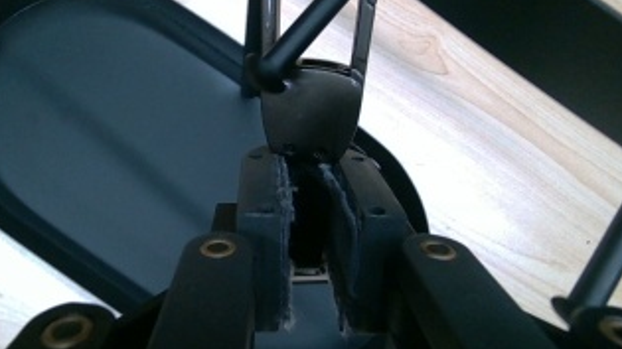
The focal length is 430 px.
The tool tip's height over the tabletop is 15.2 cm.
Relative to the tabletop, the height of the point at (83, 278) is 0.0 cm.
